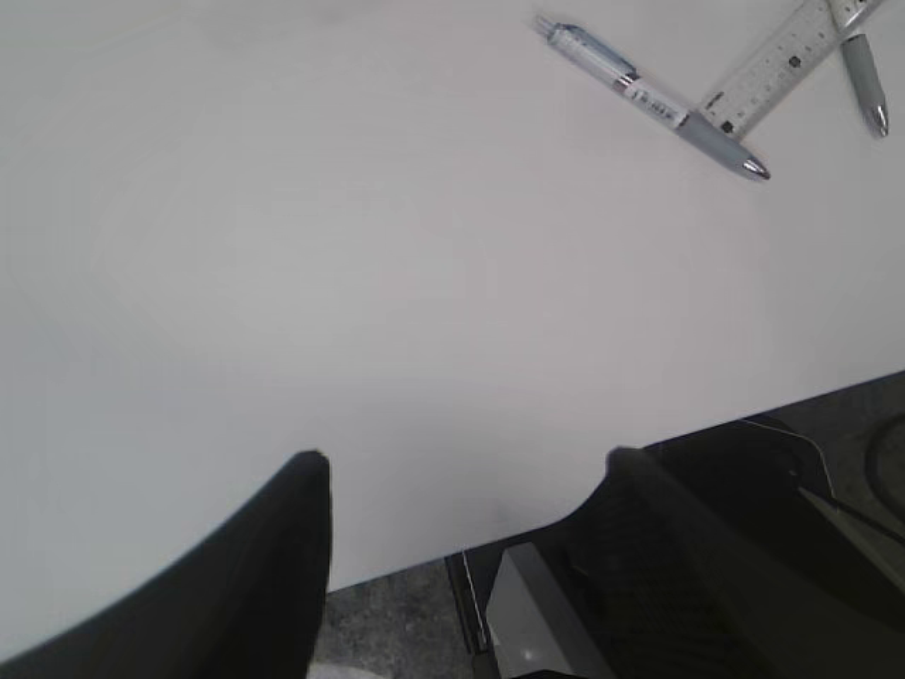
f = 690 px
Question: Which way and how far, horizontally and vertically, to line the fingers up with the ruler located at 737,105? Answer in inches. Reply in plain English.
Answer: In its own frame, the gripper should go toward the ruler by 5.8 inches right and 1.7 inches up.

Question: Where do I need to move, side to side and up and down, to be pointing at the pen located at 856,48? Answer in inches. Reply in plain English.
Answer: The planar move that aligns the end effector with the pen located at 856,48 is 8.3 inches right and 2.8 inches up.

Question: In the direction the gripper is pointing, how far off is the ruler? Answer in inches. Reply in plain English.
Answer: Along the gripper's pointing direction, the ruler lies ahead of the fingertips by 11.5 inches.

